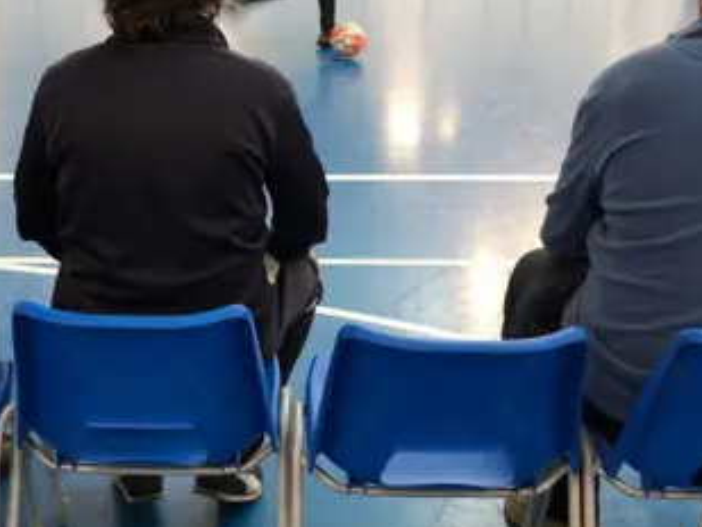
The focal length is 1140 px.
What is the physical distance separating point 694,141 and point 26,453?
173cm

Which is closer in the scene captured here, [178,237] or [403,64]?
[178,237]

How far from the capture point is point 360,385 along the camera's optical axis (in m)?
2.37

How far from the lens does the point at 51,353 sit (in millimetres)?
2371

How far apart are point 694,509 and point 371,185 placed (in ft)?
9.11

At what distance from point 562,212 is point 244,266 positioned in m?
0.78

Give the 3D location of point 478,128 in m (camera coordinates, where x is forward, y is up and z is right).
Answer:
(6.74, 0.80, 0.75)

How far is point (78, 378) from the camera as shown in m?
2.40

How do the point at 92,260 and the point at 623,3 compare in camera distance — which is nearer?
the point at 92,260

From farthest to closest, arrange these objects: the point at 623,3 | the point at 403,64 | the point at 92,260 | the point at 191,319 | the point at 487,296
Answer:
the point at 623,3
the point at 403,64
the point at 487,296
the point at 92,260
the point at 191,319

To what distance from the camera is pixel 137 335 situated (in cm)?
229

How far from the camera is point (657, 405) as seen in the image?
2.41 metres

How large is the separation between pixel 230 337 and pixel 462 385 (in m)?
0.48

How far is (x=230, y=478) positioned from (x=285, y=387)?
1.37 feet

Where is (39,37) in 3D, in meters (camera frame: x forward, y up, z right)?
(8.41, 1.71, -2.35)

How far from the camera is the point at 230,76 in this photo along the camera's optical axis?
102 inches

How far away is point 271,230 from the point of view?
300 cm

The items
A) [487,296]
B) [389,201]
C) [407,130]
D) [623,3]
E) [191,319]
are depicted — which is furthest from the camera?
[623,3]

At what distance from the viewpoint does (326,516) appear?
3.32m

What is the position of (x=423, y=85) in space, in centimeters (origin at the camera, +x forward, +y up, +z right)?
(752, 118, 48)

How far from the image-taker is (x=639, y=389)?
8.51ft

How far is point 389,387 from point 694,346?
601 mm

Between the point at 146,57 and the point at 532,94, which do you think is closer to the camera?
the point at 146,57
